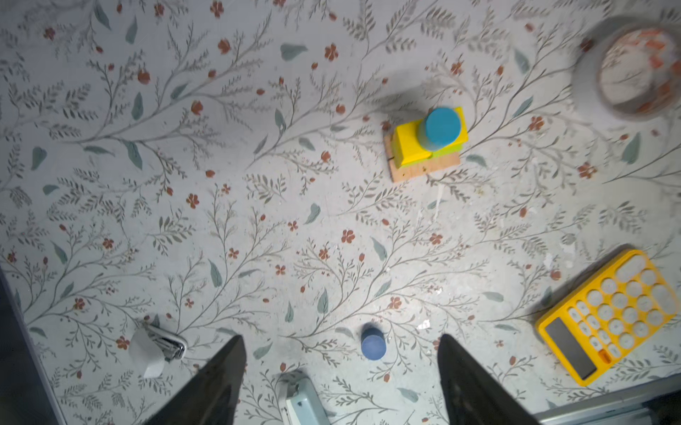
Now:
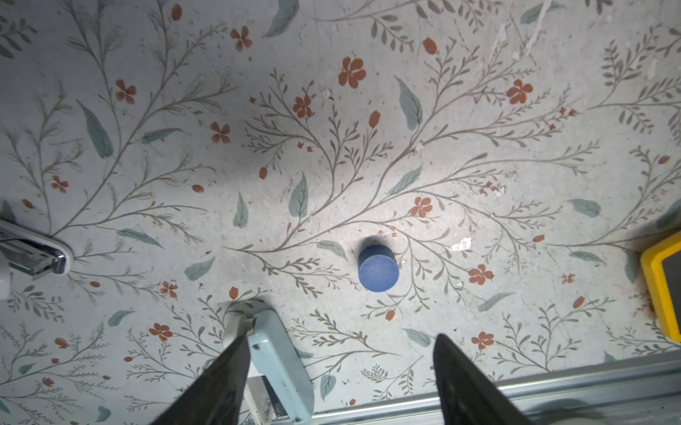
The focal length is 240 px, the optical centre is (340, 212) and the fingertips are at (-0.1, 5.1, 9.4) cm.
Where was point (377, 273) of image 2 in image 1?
[372, 347]
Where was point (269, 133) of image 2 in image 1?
[306, 268]
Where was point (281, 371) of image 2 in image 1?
[315, 423]
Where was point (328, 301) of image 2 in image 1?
[344, 369]
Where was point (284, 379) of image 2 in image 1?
out of view
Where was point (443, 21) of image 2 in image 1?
[390, 211]
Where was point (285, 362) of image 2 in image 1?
[318, 418]
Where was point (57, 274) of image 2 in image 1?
[177, 360]
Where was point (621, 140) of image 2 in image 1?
[499, 258]
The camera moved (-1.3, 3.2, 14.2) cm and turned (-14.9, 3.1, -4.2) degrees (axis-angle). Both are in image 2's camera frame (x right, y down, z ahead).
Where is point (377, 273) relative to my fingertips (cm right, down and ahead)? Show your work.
In image 1: (372, 347)
Lens distortion: small, but non-square pixels can throw off triangulation
Depth ≈ 17.5 cm
Right of the camera ≈ 2.7 cm
Down from the camera ≈ 4.1 cm
From the fingertips = (right, down, depth) - fingertips = (2.7, 4.1, 17.5) - (-0.1, 5.1, 9.4) = (2.8, -1.0, 8.1) cm
Between the fingers? no
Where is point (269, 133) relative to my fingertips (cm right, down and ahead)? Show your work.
In image 1: (306, 268)
Lens distortion: small, but non-square pixels can throw off triangulation
Depth ≈ 16.1 cm
Right of the camera ≈ -4.8 cm
Down from the camera ≈ -5.0 cm
From the fingertips = (right, down, depth) - fingertips = (-4.8, -5.0, 16.1) - (-0.1, 5.1, 9.4) = (-4.7, -10.1, 6.7) cm
Between the fingers? no
